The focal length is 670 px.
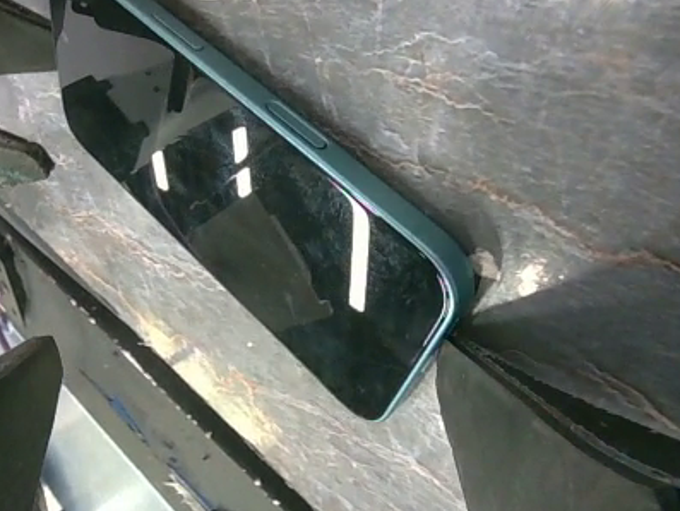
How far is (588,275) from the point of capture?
12.2cm

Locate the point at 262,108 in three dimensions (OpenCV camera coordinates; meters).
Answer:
(-0.018, -0.033, 0.151)

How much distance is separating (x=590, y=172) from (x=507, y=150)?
0.048 ft

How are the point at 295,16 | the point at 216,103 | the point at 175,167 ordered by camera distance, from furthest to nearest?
the point at 175,167 → the point at 216,103 → the point at 295,16

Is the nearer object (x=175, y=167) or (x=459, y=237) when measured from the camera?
(x=459, y=237)

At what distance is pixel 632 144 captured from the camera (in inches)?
4.15

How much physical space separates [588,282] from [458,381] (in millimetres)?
33

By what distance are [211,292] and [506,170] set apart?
0.13 meters

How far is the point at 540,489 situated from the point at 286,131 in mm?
87

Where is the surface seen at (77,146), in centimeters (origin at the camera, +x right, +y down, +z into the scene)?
(-10.2, -4.3, 25.1)

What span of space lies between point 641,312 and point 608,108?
3.6 cm

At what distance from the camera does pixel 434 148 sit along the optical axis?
5.17 inches

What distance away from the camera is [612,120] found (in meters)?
0.11

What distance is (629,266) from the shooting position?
11.5 centimetres

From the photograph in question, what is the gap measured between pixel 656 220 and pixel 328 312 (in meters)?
0.08

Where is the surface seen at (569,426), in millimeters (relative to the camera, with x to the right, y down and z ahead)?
(32, 24, 97)

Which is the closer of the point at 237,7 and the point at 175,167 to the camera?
the point at 237,7

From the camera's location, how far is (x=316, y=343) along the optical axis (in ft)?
0.58

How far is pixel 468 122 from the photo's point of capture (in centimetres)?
12.3

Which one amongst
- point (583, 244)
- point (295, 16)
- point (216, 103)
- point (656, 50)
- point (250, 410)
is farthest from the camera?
point (250, 410)

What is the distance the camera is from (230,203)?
176mm

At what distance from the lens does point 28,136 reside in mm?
284
